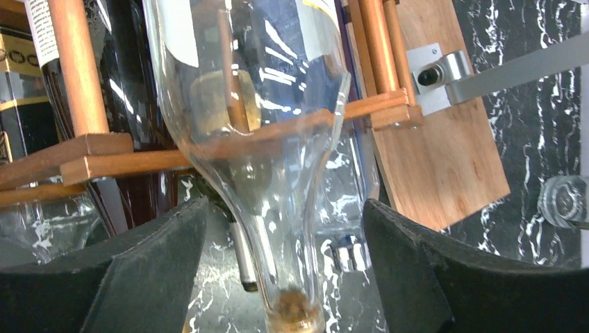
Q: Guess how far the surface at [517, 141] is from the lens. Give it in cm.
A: Roughly 53cm.
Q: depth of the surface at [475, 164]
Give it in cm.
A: Roughly 48cm.
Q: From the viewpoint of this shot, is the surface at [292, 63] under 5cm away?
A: No.
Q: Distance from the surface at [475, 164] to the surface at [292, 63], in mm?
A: Roughly 461mm.
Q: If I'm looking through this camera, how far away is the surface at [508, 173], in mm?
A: Roughly 515mm.
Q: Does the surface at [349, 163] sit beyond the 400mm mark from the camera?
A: No.
